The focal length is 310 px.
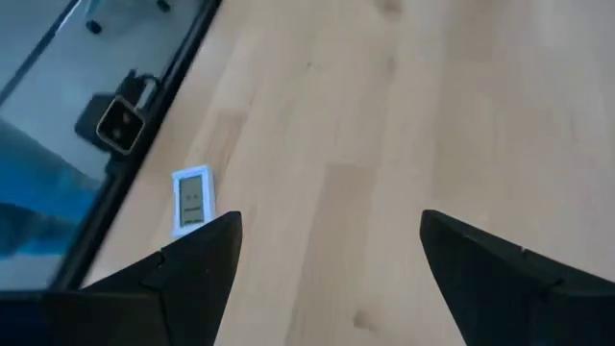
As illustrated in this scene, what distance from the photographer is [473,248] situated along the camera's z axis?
0.078 m

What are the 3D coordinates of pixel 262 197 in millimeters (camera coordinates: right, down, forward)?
(-40, 24, 284)

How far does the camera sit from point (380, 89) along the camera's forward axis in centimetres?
31.7

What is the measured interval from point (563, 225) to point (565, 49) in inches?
7.31

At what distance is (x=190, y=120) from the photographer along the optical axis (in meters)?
0.333

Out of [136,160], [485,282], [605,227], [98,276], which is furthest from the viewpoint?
[136,160]

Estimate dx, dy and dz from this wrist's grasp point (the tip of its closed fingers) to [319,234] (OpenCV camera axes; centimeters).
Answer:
(0.1, 3.5, 15.4)

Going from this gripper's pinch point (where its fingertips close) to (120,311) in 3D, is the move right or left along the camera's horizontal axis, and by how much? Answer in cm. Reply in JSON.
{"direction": "left", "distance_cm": 3.9}

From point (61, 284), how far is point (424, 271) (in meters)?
0.312

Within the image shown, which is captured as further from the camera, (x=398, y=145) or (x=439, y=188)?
(x=398, y=145)

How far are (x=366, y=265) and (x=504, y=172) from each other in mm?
143

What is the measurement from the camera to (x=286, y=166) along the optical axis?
295 millimetres

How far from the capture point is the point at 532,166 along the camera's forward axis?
263mm

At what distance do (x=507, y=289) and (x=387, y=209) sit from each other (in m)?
0.199

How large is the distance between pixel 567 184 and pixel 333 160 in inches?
7.62

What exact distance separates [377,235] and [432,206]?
5.4 cm

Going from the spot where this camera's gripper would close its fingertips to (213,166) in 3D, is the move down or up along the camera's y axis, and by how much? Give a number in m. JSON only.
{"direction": "up", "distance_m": 0.023}

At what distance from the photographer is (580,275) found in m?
0.062

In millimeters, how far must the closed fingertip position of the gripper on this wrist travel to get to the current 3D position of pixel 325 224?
159

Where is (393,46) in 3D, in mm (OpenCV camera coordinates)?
(95, -136, 338)

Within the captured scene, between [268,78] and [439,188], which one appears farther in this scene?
[268,78]

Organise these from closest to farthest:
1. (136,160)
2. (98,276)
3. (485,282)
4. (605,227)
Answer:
(485,282) < (605,227) < (98,276) < (136,160)

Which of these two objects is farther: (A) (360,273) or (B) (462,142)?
(B) (462,142)

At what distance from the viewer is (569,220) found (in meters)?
0.242

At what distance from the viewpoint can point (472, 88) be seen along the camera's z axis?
30.3 cm

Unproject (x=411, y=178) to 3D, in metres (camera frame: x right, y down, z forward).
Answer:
(0.093, 0.006, 0.273)

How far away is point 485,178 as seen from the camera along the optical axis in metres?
0.264
